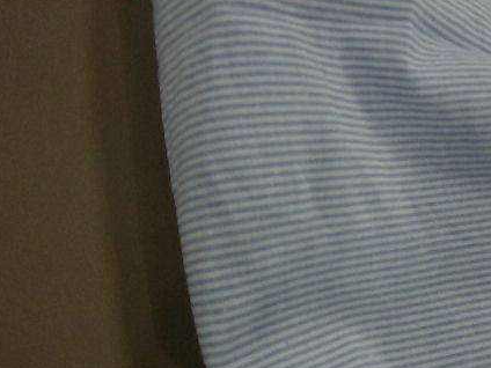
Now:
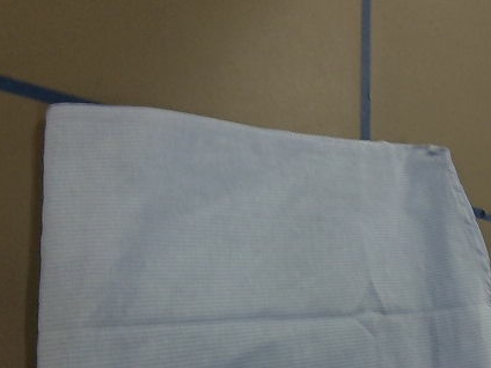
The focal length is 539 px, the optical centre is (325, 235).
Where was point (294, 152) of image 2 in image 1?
out of view
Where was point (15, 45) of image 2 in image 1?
out of view
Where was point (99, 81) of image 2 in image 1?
out of view
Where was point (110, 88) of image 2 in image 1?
out of view
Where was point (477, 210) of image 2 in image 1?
out of view
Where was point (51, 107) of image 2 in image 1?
out of view
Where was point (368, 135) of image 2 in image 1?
out of view
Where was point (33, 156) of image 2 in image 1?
out of view
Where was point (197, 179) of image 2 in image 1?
out of view
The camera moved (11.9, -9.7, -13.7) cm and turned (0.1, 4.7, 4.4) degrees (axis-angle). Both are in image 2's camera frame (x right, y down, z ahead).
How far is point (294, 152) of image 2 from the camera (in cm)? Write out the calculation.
In image 1: out of view, so can't triangulate
Estimated depth: about 41.3 cm
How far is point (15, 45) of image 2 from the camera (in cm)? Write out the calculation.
In image 1: out of view, so can't triangulate
Estimated depth: about 34.0 cm
